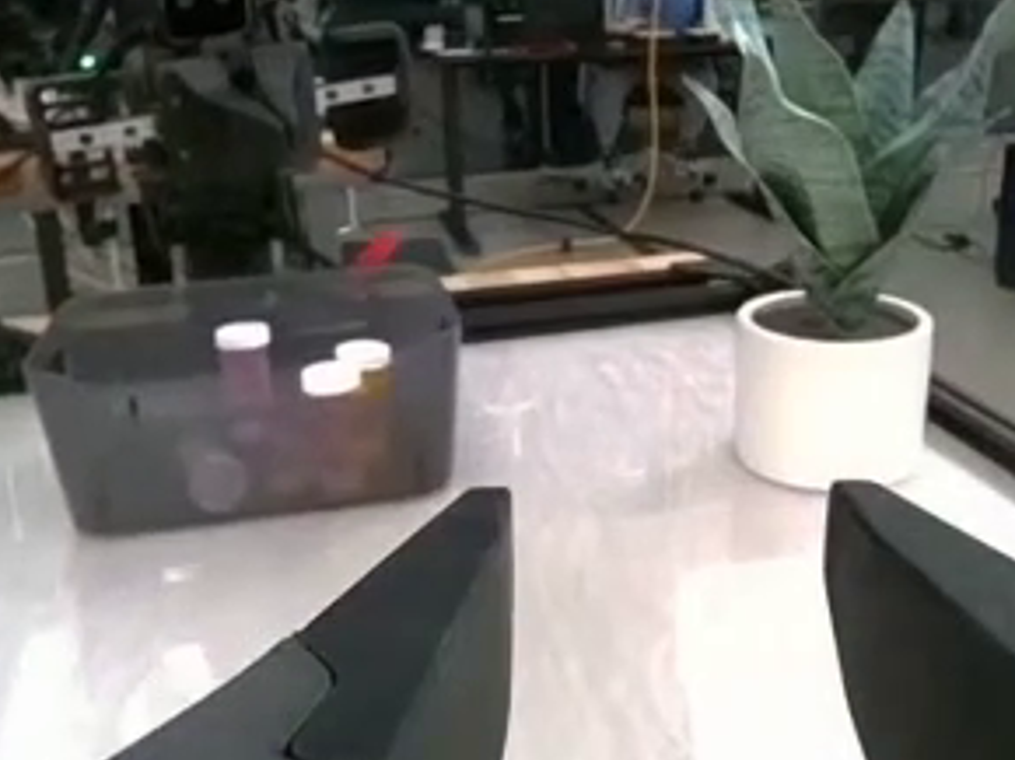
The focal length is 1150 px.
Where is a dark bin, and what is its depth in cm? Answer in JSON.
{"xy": [190, 439], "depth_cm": 49.9}
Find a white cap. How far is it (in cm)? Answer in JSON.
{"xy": [330, 380], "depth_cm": 51.3}
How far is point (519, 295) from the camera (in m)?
0.803
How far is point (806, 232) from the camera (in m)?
0.511
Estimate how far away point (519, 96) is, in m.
3.636
